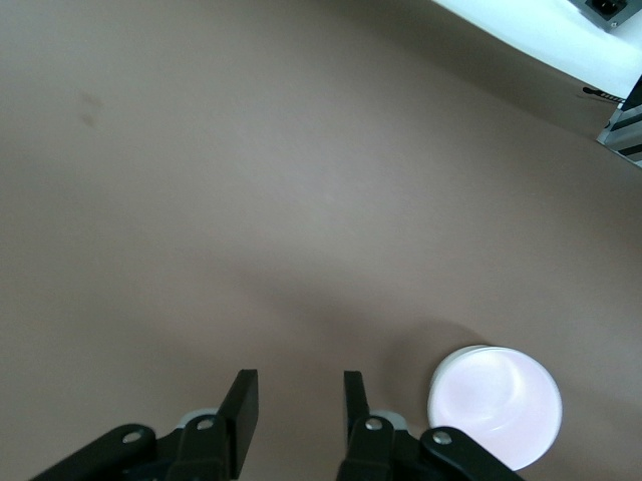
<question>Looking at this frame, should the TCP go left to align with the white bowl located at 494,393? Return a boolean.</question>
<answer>false</answer>
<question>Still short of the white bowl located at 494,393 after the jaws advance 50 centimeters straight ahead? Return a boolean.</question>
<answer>false</answer>
